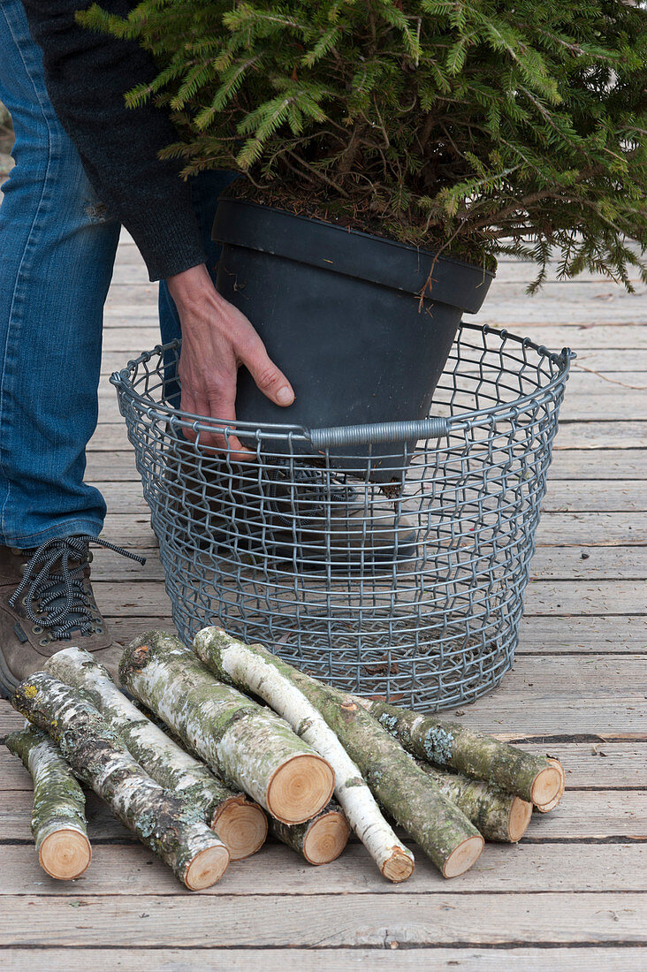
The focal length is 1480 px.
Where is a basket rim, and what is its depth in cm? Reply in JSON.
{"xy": [305, 434], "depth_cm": 133.1}
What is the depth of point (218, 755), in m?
1.233
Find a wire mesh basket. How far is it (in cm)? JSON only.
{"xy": [360, 530], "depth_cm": 149.6}
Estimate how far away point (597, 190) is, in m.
1.347
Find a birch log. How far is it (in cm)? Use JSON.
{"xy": [384, 769], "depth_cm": 125.5}
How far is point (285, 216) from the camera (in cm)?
139.5
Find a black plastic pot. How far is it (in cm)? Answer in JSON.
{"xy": [340, 318], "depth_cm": 141.5}
